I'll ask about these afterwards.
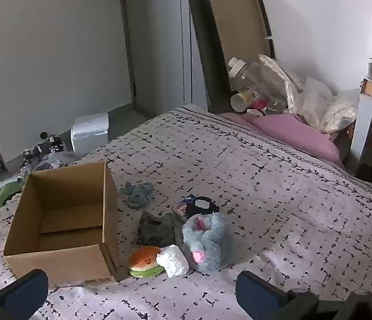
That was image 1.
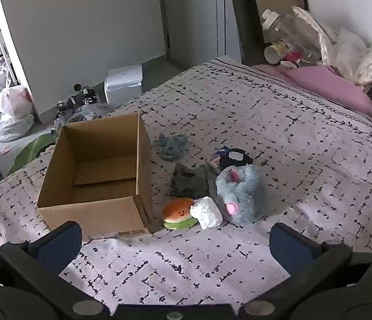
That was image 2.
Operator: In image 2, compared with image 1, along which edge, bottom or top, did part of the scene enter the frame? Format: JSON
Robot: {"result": "bottom"}
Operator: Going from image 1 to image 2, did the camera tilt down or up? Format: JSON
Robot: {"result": "down"}
